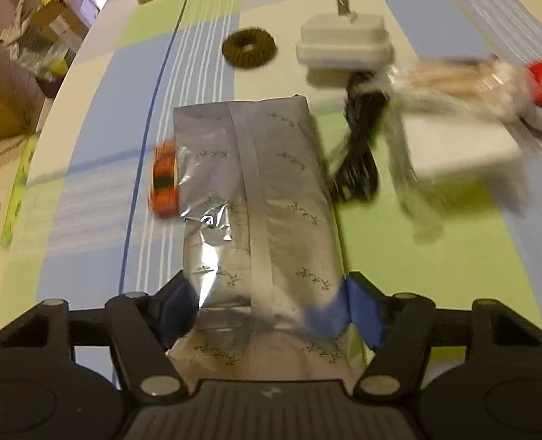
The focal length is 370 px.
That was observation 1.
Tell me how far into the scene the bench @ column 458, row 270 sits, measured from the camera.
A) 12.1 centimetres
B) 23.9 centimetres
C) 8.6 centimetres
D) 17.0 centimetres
D

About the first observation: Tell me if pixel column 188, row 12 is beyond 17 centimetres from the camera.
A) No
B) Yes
B

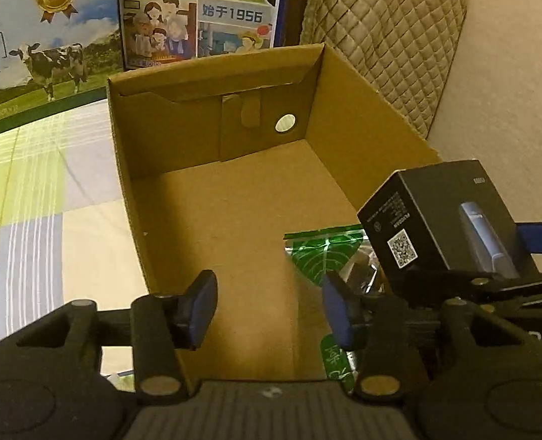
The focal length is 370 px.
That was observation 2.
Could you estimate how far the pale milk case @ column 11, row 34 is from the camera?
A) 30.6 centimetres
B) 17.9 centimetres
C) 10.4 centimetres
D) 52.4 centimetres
A

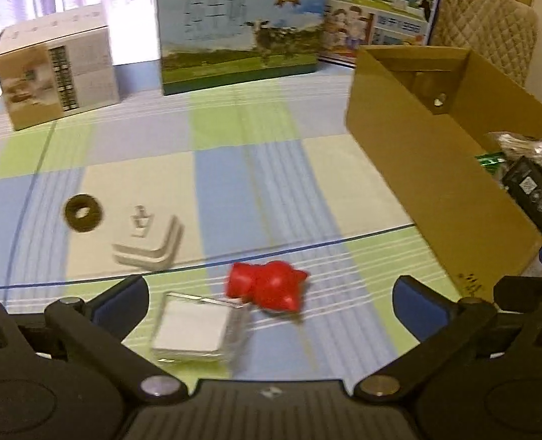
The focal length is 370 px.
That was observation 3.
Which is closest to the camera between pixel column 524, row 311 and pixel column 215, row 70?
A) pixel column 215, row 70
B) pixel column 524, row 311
B

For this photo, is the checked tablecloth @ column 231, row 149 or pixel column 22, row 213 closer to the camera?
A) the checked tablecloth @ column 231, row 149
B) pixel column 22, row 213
B

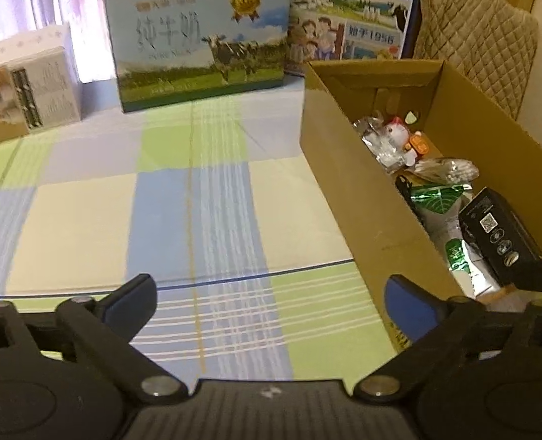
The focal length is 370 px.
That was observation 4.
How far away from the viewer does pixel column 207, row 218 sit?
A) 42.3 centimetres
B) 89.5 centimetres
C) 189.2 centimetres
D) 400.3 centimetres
A

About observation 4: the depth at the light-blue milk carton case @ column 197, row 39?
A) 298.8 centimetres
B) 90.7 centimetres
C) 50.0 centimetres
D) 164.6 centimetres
C

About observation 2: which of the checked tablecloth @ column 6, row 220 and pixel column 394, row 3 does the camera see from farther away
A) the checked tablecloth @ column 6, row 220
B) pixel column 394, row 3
B

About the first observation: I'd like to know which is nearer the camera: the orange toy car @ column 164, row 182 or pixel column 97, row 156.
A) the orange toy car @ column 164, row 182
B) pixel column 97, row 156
A

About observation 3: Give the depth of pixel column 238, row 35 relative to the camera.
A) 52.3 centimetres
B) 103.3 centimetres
A

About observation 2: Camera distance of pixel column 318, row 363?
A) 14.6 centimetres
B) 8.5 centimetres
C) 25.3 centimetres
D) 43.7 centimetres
C

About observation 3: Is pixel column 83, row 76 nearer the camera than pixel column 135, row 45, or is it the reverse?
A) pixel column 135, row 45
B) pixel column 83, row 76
B

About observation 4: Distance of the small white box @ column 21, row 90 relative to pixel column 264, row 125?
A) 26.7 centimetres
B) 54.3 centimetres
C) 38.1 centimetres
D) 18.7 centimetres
C

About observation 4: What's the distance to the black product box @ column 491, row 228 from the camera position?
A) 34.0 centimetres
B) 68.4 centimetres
A

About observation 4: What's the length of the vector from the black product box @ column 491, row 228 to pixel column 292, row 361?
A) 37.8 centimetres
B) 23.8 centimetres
B

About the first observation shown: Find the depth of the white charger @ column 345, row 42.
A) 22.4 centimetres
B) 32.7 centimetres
A

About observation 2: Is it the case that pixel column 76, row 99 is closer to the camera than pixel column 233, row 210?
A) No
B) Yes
A

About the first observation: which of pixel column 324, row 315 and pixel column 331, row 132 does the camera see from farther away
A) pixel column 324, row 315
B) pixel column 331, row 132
B

